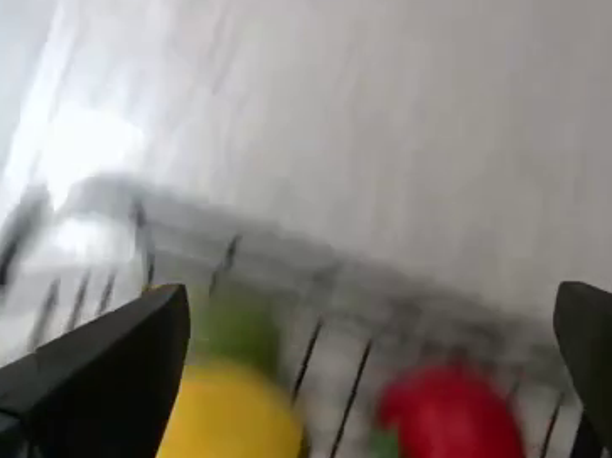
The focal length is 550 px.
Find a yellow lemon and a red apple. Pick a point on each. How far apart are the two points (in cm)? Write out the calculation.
Yellow lemon: pixel (220, 442), depth ≈ 20.2 cm
Red apple: pixel (456, 438), depth ≈ 22.1 cm
Offset in the image plane ≈ 9.2 cm
Depth offset = 22.1 - 20.2 = 1.9 cm
Total distance = √(offset in the image plane² + depth offset²) = √(9.2² + 1.9²) = 9.4 cm
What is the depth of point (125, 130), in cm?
26.4
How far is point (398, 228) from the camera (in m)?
0.292
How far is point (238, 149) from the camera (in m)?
0.276
